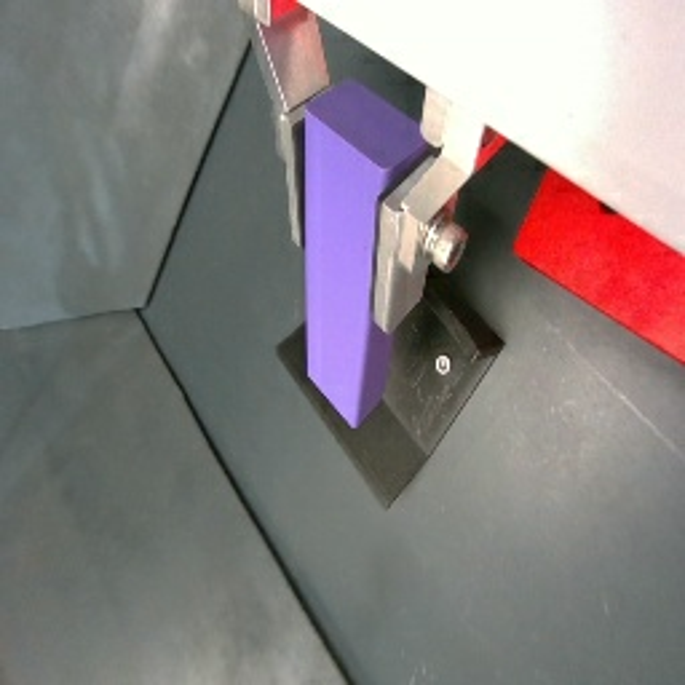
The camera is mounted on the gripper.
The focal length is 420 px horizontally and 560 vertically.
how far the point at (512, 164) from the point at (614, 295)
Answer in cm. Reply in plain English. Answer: The estimated distance from the point at (614, 295) to the point at (512, 164) is 9.8cm.
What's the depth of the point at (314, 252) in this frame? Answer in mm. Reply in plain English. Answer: In this image, the depth of the point at (314, 252) is roughly 151mm.
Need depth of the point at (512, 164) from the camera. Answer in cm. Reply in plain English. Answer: Along the camera's viewing axis, the point at (512, 164) is 26.3cm out.
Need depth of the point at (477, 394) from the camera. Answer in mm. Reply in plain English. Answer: The range from the camera to the point at (477, 394) is 277mm.
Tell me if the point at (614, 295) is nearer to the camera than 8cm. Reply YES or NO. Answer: NO
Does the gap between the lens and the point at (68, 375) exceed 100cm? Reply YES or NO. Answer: NO
